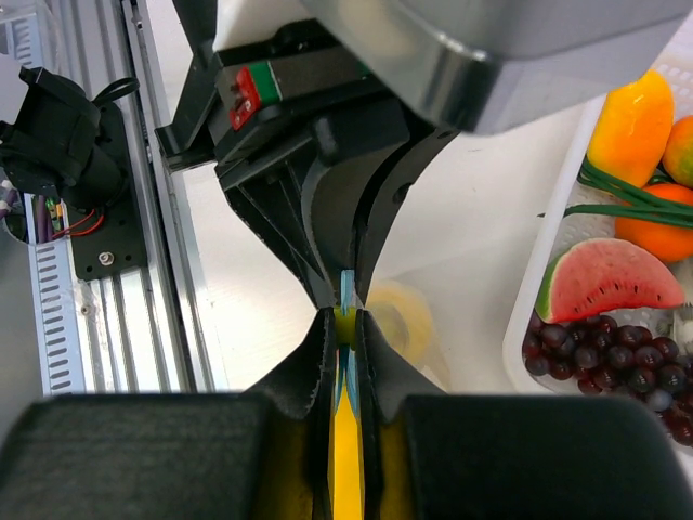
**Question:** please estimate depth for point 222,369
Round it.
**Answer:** 16 inches

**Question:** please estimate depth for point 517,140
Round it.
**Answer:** 18 inches

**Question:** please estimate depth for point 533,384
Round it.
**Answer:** 12 inches

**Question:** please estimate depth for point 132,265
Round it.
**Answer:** 17 inches

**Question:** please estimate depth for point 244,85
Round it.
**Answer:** 3 inches

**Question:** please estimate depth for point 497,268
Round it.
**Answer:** 17 inches

